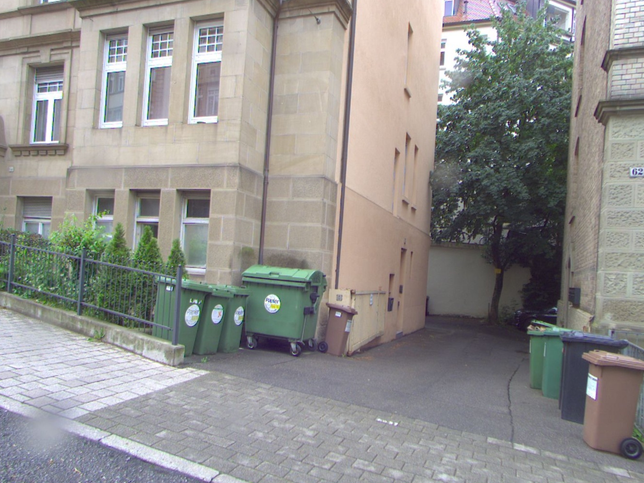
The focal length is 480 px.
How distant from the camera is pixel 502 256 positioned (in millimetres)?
25952

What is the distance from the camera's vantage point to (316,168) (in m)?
9.16

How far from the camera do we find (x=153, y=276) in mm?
6591

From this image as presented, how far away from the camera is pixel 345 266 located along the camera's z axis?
1023cm

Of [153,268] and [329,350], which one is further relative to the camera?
[329,350]

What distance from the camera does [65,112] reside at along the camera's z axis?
11.6 m

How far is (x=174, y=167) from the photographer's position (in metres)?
9.04

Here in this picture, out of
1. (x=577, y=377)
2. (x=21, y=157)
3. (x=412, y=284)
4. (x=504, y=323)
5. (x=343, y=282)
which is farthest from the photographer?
(x=504, y=323)

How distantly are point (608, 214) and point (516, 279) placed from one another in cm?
1952

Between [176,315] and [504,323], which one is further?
[504,323]

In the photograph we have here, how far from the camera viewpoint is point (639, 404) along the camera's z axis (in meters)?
4.50

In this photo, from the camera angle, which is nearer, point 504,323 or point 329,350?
point 329,350

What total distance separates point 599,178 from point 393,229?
20.7 ft

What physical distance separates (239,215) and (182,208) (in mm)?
1327

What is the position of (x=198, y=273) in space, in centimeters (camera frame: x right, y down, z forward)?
(-229, 58, 886)

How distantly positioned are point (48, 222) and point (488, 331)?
56.2 ft

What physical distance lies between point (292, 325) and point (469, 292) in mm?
20579

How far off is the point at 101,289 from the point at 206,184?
2.65 meters

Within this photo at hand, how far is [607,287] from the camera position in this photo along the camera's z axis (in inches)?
284

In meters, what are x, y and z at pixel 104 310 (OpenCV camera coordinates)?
(-3.12, 0.95, 6.85)

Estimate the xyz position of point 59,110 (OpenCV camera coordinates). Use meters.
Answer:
(-6.78, -3.24, 12.59)

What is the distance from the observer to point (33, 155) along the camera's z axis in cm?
1186

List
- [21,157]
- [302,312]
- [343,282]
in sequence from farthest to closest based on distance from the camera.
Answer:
[21,157], [343,282], [302,312]
